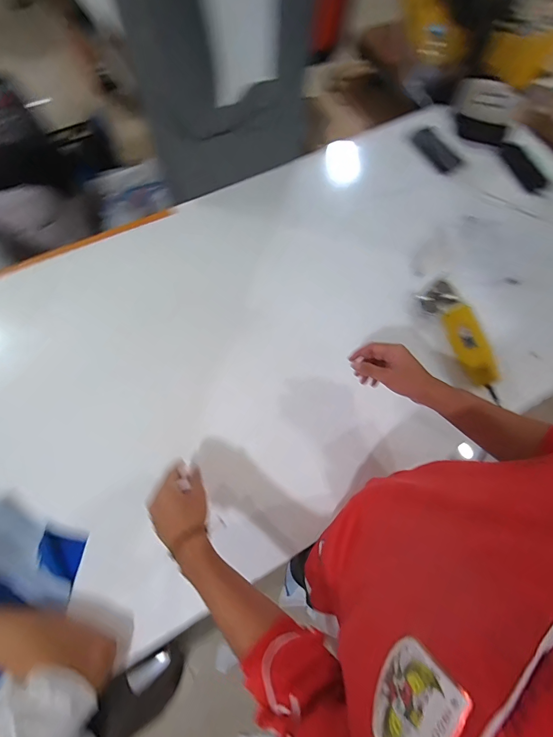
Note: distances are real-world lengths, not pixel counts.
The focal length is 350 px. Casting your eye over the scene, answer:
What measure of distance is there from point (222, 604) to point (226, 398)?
1.185 ft

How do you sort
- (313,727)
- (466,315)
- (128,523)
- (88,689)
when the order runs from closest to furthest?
(313,727)
(88,689)
(128,523)
(466,315)

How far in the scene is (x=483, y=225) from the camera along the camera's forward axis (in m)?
0.843

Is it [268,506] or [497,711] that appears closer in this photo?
[497,711]

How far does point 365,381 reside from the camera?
63.0 centimetres

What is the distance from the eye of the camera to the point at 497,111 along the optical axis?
0.940m

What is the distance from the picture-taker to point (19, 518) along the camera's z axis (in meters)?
0.580

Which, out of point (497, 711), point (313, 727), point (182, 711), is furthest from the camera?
point (182, 711)

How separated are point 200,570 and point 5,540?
0.369m

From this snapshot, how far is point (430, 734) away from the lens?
18.0 centimetres

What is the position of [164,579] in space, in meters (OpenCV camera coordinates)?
(-0.193, 0.363, 0.596)

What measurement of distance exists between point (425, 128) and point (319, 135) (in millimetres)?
298

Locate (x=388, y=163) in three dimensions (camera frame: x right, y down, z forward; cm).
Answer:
(28.9, -53.0, 90.7)

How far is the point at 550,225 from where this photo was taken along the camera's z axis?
83.0 cm

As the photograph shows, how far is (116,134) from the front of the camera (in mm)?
2179

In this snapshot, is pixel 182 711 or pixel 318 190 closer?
pixel 318 190

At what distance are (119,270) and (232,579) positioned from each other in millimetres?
700

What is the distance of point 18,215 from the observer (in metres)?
1.155

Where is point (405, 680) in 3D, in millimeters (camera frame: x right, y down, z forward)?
(77, 186, 207)

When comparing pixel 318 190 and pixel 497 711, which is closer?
pixel 497 711

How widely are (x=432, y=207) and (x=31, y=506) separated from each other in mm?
1048

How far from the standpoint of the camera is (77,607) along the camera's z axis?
0.538 m

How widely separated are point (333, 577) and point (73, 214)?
1.452 m
